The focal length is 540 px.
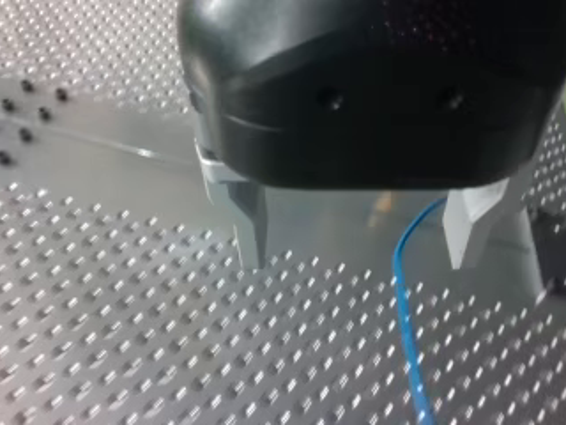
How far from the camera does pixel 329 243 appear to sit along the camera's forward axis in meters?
0.40

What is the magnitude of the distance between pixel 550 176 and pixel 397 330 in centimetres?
27.5

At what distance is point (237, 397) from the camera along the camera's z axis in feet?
1.01

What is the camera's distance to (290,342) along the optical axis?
337 mm

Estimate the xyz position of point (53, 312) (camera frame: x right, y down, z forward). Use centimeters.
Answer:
(-13.5, 5.9, 32.8)

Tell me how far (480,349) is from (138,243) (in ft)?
0.80

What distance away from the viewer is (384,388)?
1.060 ft

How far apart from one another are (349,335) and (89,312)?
0.16 meters

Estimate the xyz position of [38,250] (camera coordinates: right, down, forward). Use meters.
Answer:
(-0.157, 0.025, 0.359)

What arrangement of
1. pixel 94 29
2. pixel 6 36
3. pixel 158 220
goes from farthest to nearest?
pixel 94 29 > pixel 6 36 > pixel 158 220

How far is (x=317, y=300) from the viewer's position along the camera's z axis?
0.36m

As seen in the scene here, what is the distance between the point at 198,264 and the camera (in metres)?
0.37

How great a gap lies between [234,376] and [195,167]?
18.7 cm

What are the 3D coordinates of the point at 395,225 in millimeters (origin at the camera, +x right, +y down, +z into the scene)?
(91, 11, 431)

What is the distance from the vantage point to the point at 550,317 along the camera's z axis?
1.269 feet

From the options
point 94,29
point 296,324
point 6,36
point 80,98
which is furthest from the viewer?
point 94,29

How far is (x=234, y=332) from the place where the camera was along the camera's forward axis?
0.34 metres

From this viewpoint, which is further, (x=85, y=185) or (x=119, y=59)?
(x=119, y=59)

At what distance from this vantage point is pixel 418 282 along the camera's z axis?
39.1 cm

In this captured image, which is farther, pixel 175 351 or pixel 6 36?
pixel 6 36

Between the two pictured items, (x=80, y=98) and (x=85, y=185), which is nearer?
(x=85, y=185)

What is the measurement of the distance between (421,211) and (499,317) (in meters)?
0.11

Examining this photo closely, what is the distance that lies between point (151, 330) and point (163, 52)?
0.33 meters
